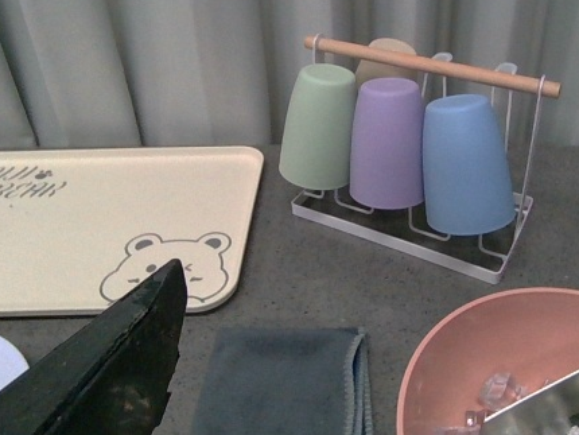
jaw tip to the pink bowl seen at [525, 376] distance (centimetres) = 29.9
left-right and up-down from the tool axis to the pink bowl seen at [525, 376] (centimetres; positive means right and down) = [10.6, 23.2]
